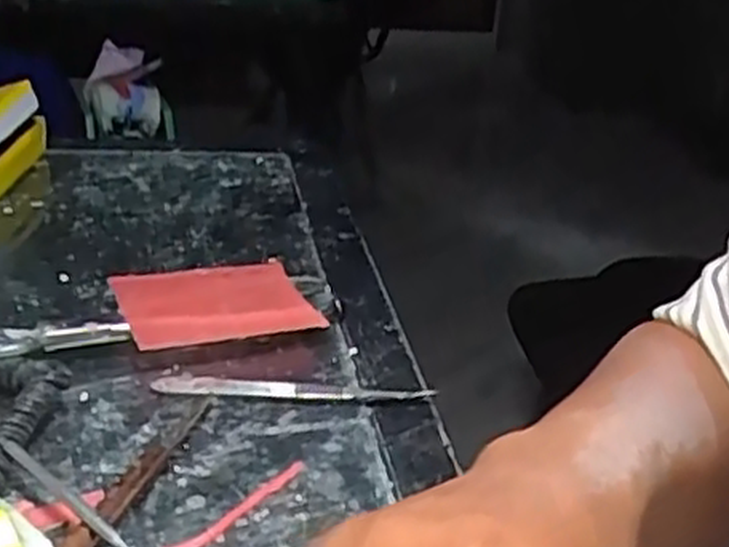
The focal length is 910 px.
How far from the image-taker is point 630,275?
130.0 centimetres

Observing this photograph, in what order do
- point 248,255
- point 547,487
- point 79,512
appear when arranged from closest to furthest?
point 547,487, point 79,512, point 248,255

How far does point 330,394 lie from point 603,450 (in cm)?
17.6

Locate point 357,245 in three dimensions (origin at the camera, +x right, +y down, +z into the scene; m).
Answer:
(-0.005, -0.019, 0.614)

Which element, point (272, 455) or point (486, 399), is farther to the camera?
point (486, 399)

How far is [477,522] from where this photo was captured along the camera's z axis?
0.23 m

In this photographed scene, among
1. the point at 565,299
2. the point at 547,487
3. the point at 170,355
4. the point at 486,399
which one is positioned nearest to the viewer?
the point at 547,487

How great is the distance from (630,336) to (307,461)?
0.17 m

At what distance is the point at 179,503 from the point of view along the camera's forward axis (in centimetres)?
38.0

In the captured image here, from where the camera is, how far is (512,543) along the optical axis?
0.22 metres

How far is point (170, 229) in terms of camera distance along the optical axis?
0.61m

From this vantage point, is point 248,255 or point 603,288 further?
point 603,288

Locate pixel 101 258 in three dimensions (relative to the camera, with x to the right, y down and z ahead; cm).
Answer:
(-16.0, -0.9, 56.2)

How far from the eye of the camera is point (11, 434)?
0.39 m

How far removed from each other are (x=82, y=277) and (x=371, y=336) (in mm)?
174

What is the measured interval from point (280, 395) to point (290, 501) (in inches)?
2.94

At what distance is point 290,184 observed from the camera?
69.5 cm

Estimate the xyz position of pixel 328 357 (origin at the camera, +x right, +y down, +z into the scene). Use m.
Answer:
(-0.019, 0.045, 0.487)

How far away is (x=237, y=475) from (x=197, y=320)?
0.11 meters

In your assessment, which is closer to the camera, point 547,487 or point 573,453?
point 547,487

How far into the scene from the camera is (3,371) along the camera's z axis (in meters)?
0.43

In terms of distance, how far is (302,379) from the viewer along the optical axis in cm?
45.9

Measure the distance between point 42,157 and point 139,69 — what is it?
1.633ft
